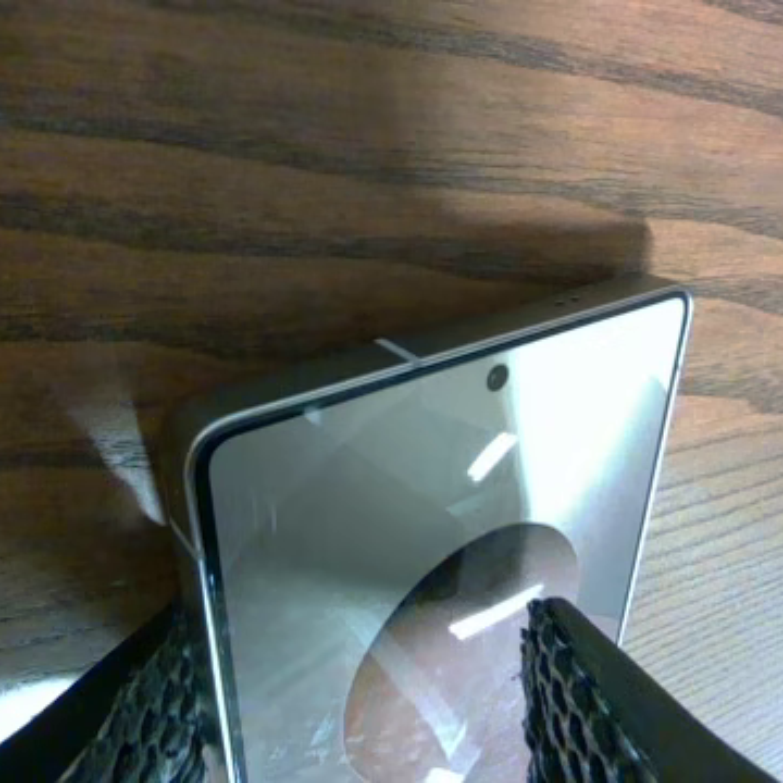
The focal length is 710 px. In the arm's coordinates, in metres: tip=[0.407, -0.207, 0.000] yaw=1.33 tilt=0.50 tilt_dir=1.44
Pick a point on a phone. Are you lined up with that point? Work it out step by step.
Phone: pixel (412, 481)
Going straight down, the gripper lands at: (345, 642)
Offset right in the image ~ 0.005 m
Offset up in the image ~ 0.027 m
Image right, in the arm's axes = (cos(yaw), sin(yaw)) = (cos(1.33), sin(1.33)) = (0.238, 0.971)
Image up, in the arm's axes = (-sin(yaw), cos(yaw)) = (-0.971, 0.238)
Move = offset right * image right + offset up * image up = 0.005 * (0.238, 0.971) + 0.027 * (-0.971, 0.238) = (-0.025, 0.011) m
New position = tip + move = (0.407, -0.207) + (-0.025, 0.011) = (0.382, -0.196) m
Distance to move = sqrt((-0.025)**2 + 0.011**2) = 0.027 m
Lined up (within 0.02 m)? 0.027 >= 0.02, so no
